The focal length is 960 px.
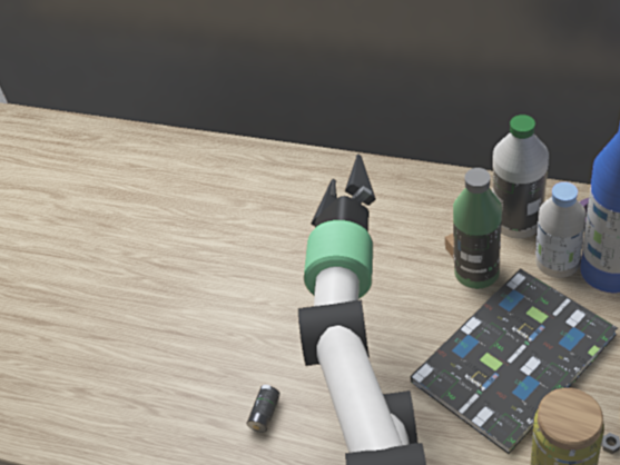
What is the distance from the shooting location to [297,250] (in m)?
1.325

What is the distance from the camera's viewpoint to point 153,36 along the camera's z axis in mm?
1575

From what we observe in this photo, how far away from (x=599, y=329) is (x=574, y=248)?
0.107m

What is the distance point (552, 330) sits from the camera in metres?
1.169

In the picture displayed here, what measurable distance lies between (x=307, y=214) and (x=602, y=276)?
1.369ft

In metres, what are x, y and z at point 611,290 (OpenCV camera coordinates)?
(0.383, 0.074, 1.209)

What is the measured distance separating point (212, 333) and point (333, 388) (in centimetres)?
40.1

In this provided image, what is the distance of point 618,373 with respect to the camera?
113.4 cm

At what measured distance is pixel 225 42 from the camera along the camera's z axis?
5.034ft

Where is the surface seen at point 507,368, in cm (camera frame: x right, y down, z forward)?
(23.5, 16.3, 114.2)

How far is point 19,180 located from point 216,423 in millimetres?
559

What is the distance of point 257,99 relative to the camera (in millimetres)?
1608

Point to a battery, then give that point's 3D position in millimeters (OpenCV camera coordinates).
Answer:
(263, 408), at (-55, 207, 1135)

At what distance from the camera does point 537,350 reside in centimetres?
115.3

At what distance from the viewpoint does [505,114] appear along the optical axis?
4.787 feet

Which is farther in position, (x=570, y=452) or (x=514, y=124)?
(x=514, y=124)
